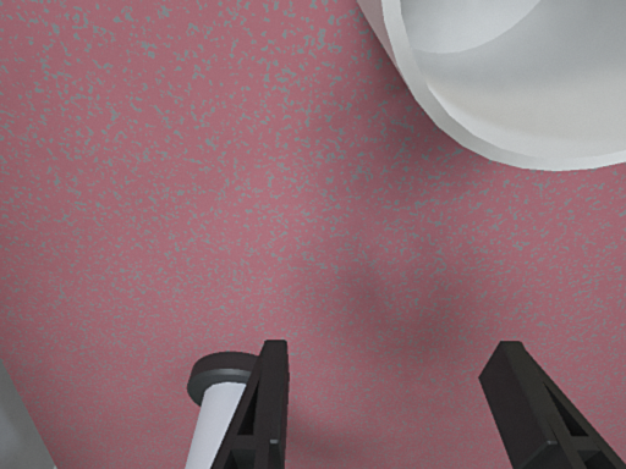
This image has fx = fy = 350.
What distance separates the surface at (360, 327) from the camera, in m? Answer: 0.288 m
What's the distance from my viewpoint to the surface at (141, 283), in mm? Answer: 261 mm
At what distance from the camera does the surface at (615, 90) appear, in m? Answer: 0.091 m
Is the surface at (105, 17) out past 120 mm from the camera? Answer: Yes
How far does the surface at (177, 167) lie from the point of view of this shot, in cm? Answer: 19.9 cm
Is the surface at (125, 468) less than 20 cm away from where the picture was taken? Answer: No
